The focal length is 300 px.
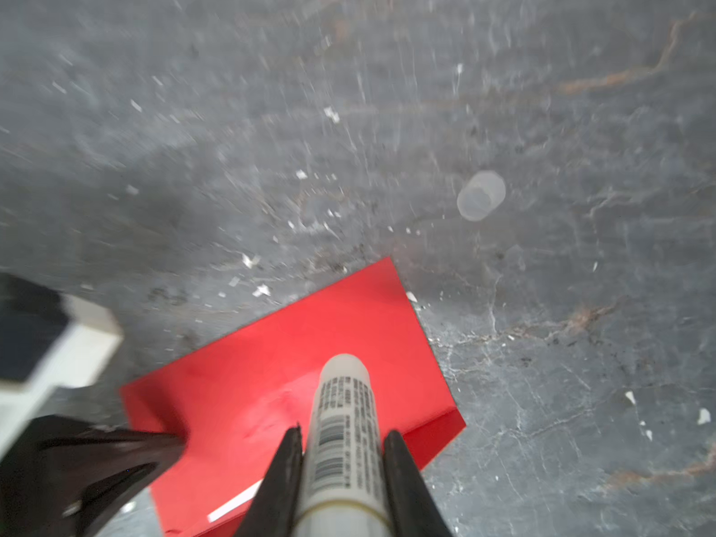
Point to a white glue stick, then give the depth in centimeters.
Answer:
(343, 388), 11.2 centimeters

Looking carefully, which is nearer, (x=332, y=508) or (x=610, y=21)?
(x=332, y=508)

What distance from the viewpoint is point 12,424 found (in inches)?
4.61

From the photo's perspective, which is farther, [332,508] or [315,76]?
[315,76]

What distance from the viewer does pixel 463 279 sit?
8.96 inches

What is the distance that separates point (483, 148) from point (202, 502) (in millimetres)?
319

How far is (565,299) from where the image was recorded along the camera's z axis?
225 millimetres

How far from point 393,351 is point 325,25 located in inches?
10.14

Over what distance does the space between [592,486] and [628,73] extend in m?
0.288

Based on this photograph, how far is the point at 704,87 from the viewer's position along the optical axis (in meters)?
0.247

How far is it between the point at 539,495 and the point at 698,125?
0.282 m

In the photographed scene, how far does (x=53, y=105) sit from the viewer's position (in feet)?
0.822

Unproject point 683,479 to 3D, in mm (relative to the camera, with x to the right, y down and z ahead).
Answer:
(214, 130, 209)

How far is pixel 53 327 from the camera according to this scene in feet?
0.389

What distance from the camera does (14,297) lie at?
119 mm

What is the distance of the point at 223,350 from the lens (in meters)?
0.221

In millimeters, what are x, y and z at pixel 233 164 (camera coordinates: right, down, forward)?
(-101, -78, 241)

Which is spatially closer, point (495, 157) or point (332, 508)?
point (332, 508)
